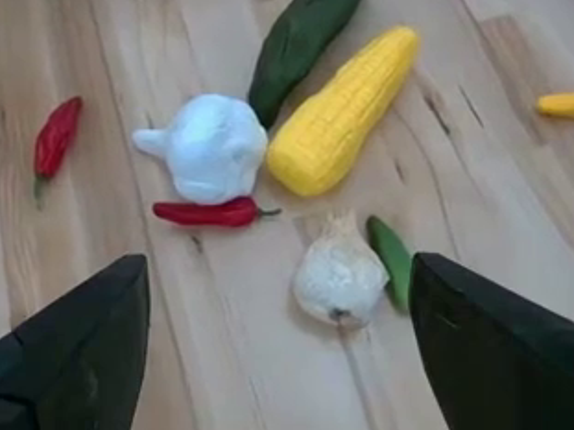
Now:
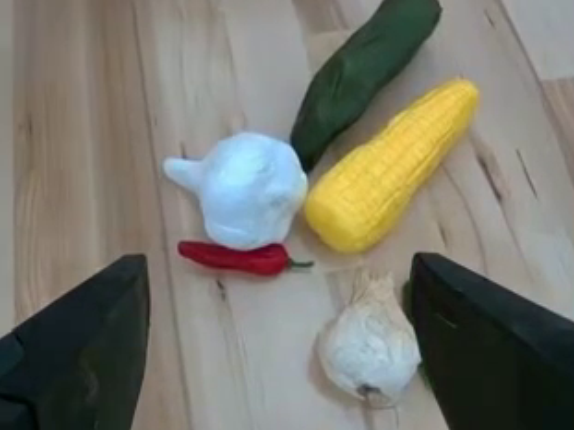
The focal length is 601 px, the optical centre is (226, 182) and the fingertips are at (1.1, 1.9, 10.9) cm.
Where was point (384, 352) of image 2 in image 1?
[349, 277]
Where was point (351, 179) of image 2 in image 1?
[306, 127]
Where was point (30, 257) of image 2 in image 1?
[16, 236]
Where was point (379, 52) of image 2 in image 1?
[322, 10]
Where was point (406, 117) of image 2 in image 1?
[353, 65]
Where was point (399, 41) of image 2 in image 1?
out of view
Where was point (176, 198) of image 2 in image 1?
[147, 166]
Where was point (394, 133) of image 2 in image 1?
[341, 82]
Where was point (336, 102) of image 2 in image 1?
[287, 60]
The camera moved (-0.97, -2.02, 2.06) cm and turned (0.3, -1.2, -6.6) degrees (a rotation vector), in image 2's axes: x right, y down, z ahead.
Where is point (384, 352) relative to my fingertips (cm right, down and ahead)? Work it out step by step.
Match in image 1: (349, 277)
Lens distortion: small
With the camera's turn undone = (349, 277) rotated by (-0.3, 1.2, 6.6) degrees = (350, 295)
Parallax in y = 295 − 352 = -57 px
Pixels from centre = 295 − 182 = 113 px
Depth = (focal length × move down − pixels from centre × move ahead) / parallax = (601 × (-2.02) − 113 × 2.06) / (-57) = (-1214.02 − 232.78) / (-57) = -1446.8 / (-57) = 25.4 cm
Right of the camera = (x − centre x) × depth / focal length = (384 − 226) × 25.4 / 601 = 6.7 cm
Down from the camera = (y − centre y) × depth / focal length = (352 − 182) × 25.4 / 601 = 7.2 cm
Offset = (right, down, depth) − fingertips = (6.7, 7.2, 25.4) − (1.1, 1.9, 10.9) = (5.6, 5.3, 14.5) cm
Between the fingers? no
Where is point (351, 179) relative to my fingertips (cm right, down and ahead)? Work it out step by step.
Match in image 1: (306, 127)
Lens distortion: small
With the camera's turn undone = (306, 127) rotated by (-0.3, 1.2, 6.6) degrees = (324, 140)
Parallax in y = 140 − 179 = -39 px
Pixels from centre = 140 − 182 = -42 px
Depth = (focal length × move down − pixels from centre × move ahead) / parallax = (601 × (-2.02) − (-42) × 2.06) / (-39) = (-1214.02 − (-86.52)) / (-39) = -1127.5 / (-39) = 28.9 cm
Right of the camera = (x − centre x) × depth / focal length = (351 − 226) × 28.9 / 601 = 6.0 cm
Down from the camera = (y − centre y) × depth / focal length = (179 − 182) × 28.9 / 601 = -0.1 cm
Offset = (right, down, depth) − fingertips = (6.0, -0.1, 28.9) − (1.1, 1.9, 10.9) = (4.9, -2.0, 18.0) cm
Between the fingers? no
